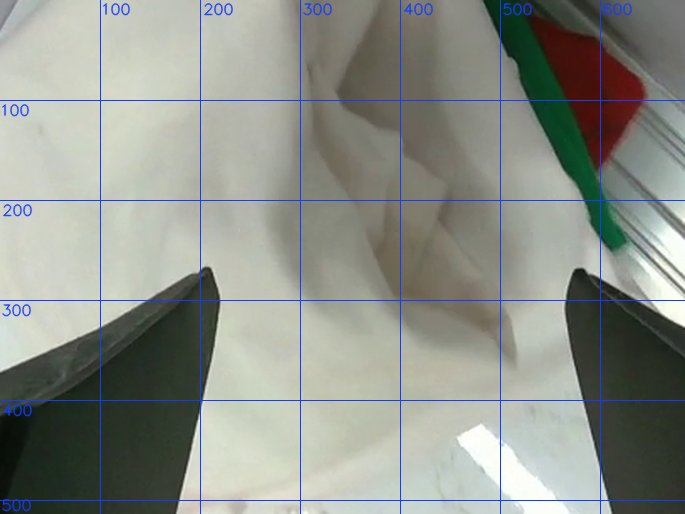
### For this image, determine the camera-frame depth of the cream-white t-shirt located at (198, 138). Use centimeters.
21.1cm

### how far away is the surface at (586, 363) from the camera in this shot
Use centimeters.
13.7cm

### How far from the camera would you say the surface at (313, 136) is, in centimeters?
19.0cm

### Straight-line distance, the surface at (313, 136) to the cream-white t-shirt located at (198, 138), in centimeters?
4.3cm

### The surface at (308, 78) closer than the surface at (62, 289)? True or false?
True

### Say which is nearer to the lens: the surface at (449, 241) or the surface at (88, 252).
The surface at (449, 241)

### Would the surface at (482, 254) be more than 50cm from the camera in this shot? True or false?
False

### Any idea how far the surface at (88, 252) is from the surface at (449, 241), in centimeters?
14.4cm

